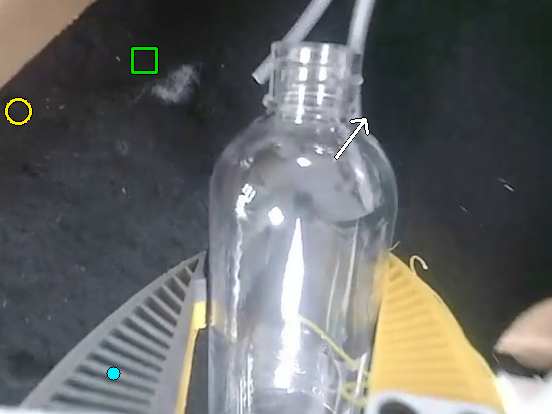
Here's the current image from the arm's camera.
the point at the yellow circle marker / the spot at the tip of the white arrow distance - 4 inches
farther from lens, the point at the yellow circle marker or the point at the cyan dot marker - The point at the yellow circle marker
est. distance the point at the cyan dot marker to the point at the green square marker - 3 inches
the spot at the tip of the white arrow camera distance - 5 inches
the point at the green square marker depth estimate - 5 inches
